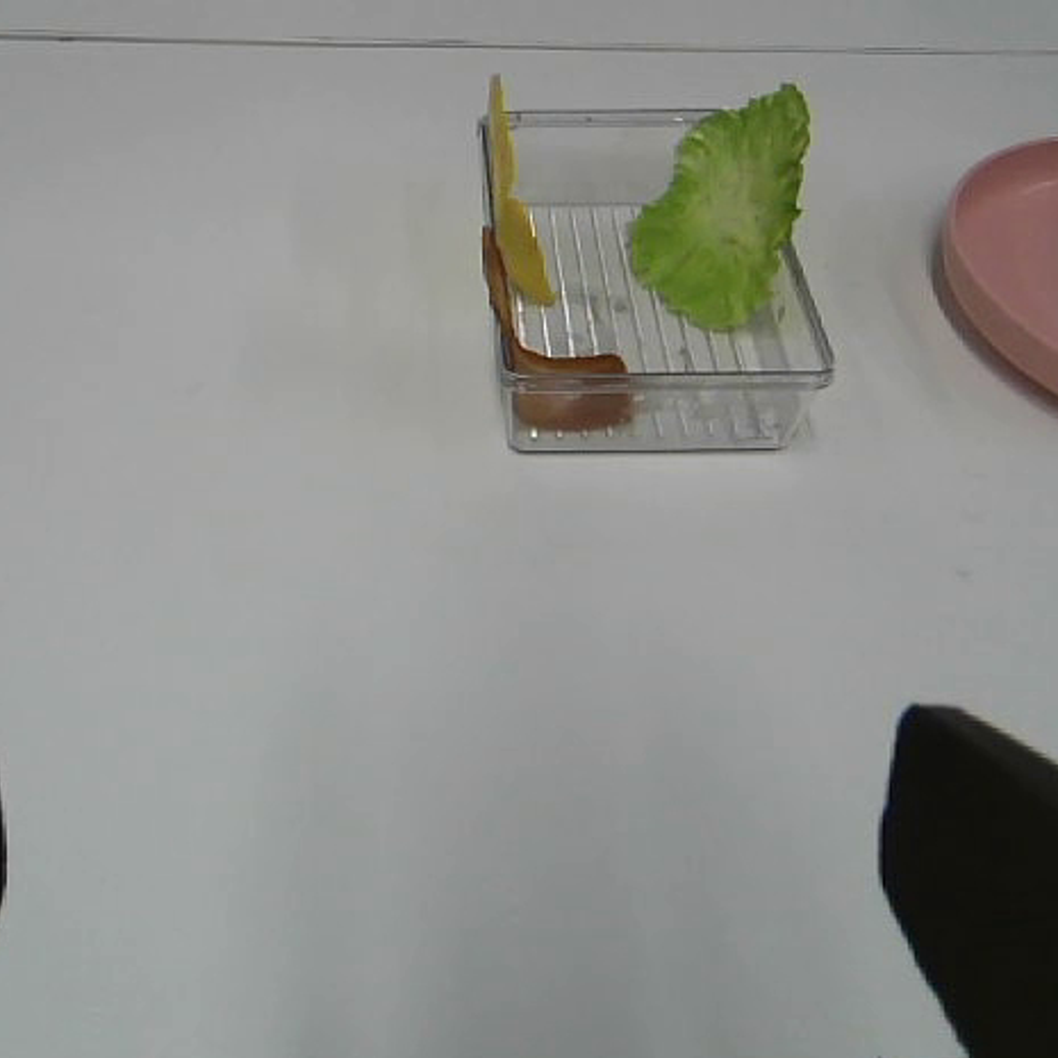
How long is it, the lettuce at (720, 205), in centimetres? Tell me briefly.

Best guess, 10.0 centimetres.

